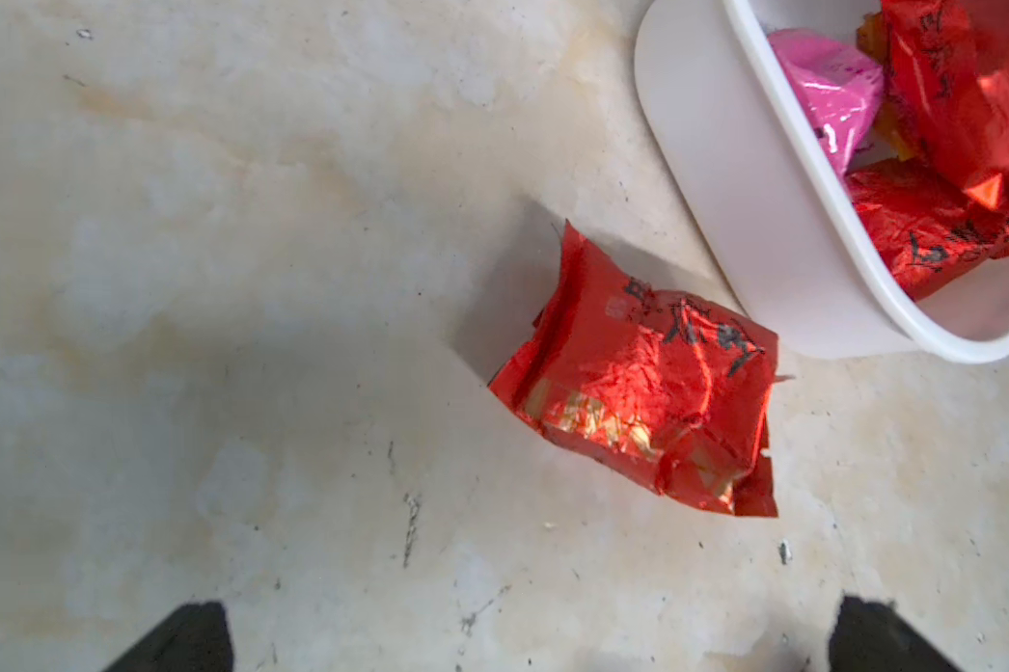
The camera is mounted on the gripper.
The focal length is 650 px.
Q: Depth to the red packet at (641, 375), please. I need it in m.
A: 0.172 m
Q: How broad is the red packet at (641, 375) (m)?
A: 0.070 m
